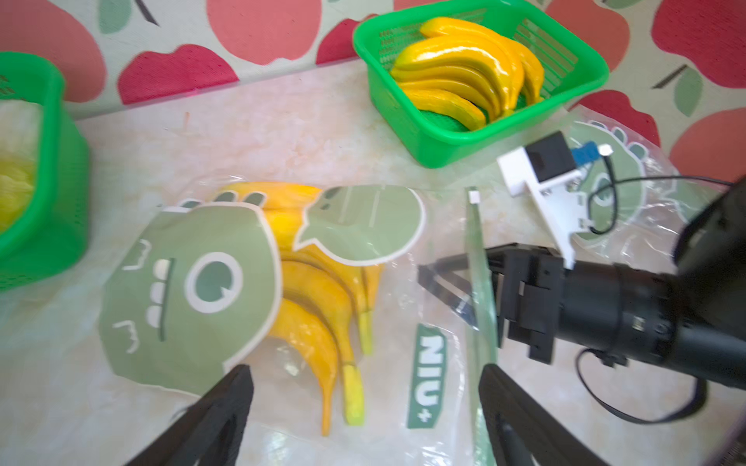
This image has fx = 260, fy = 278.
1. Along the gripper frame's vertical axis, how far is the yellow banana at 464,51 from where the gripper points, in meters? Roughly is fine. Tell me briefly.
It's 0.13 m up.
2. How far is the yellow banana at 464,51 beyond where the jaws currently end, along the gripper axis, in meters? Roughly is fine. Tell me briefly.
0.39 m more.
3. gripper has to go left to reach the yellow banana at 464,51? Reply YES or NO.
NO
